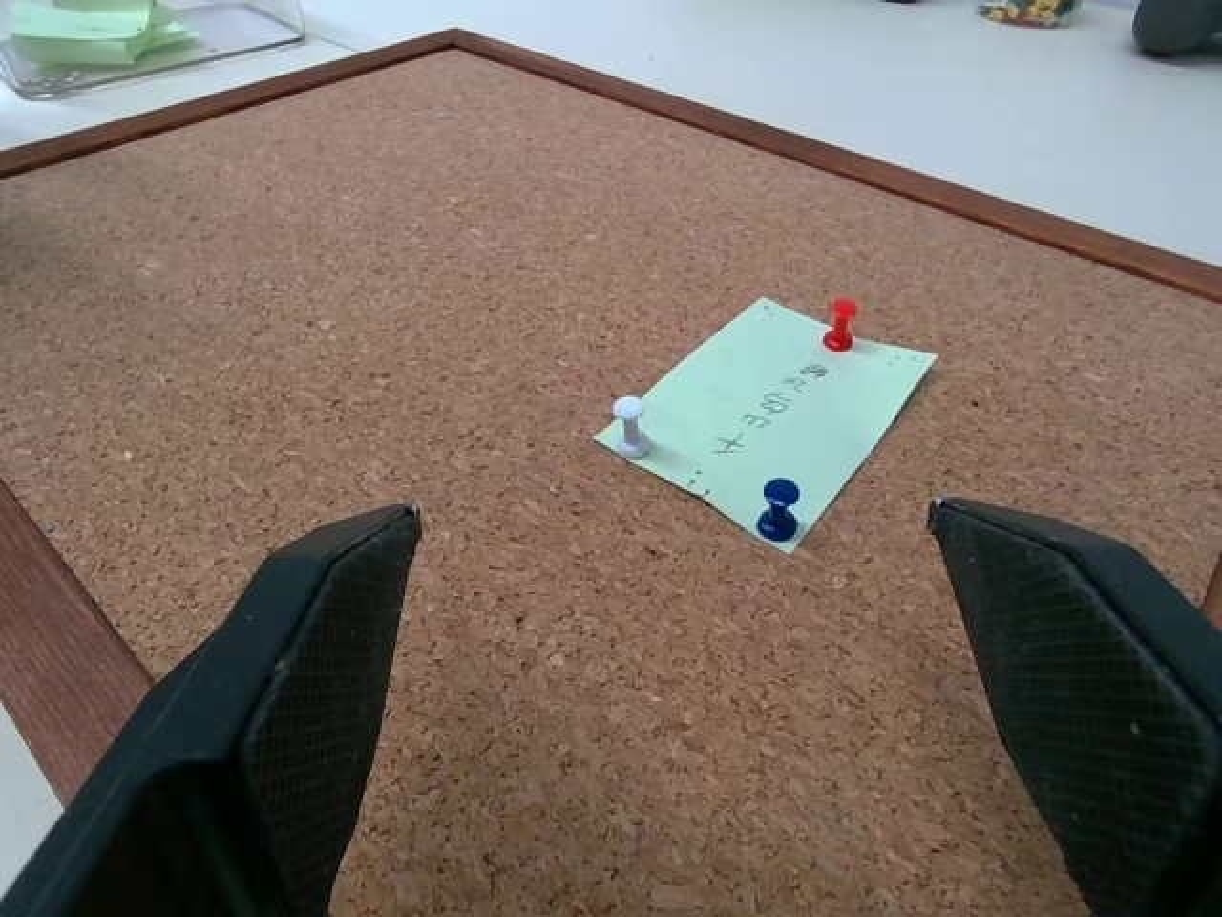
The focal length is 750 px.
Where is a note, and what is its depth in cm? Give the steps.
Pixel: (770, 415)
Edges: (690, 354), (866, 458)
Size in pixels = sqrt((866 - 690)^2 + (458 - 354)^2) = 204 px
Physical size: about 5.1 cm
Depth = focal length * physical size / size in pixels = 750 * 5.1 / 204 = 18.7 cm
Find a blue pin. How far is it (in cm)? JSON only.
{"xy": [778, 511], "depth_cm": 14.5}
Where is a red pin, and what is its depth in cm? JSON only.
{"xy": [841, 325], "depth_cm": 19.3}
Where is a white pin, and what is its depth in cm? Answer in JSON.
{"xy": [629, 423], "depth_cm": 15.9}
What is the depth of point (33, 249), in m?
0.226
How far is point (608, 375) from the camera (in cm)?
18.7
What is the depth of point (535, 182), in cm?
26.3
